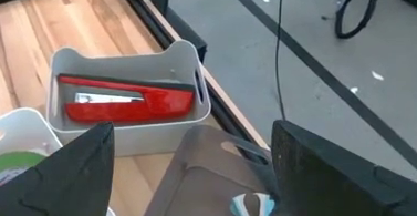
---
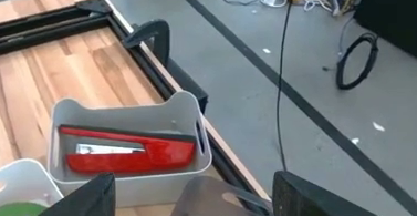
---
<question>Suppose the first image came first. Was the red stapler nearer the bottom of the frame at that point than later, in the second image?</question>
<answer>No</answer>
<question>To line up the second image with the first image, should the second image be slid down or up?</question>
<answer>Up</answer>
